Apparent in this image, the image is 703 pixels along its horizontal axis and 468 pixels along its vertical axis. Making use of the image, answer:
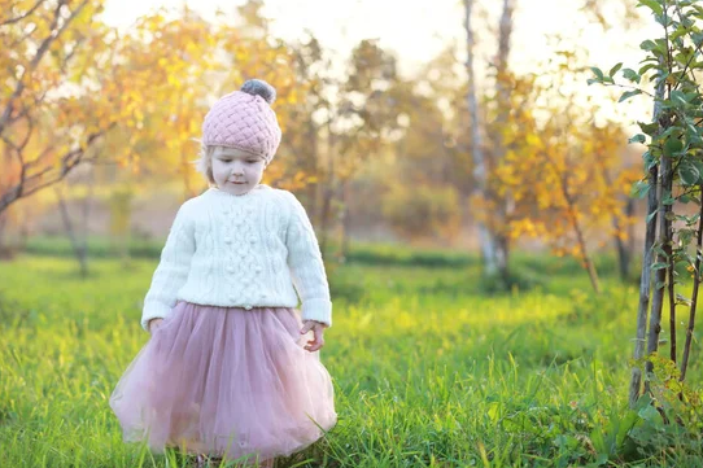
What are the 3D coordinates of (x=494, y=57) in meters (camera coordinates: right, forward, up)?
(1.82, 9.80, 2.25)

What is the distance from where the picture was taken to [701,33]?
9.39 ft

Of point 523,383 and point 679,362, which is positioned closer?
point 523,383

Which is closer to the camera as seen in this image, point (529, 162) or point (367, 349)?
point (367, 349)

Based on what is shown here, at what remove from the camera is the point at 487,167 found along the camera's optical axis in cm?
1098

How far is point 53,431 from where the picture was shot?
11.3ft

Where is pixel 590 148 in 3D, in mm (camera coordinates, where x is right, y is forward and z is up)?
(2296, 7406, 822)

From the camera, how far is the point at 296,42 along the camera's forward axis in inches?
332

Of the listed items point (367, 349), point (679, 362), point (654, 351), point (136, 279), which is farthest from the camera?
point (136, 279)

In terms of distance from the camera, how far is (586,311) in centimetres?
659

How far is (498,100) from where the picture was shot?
752 cm

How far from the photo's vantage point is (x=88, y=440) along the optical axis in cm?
335

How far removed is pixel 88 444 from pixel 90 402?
104 cm

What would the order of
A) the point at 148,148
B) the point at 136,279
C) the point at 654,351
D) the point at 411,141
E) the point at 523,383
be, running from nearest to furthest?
the point at 654,351 < the point at 523,383 < the point at 148,148 < the point at 136,279 < the point at 411,141

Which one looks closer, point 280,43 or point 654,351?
point 654,351

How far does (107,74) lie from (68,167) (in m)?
0.87

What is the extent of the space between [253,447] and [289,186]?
433 cm

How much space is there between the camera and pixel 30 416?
3.87 m

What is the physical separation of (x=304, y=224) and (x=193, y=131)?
358cm

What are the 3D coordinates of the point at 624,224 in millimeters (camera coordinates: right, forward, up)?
(2957, 8374, 99)

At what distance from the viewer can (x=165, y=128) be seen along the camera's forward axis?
6670 mm

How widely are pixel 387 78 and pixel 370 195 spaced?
535 inches

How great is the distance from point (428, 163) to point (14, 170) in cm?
1078
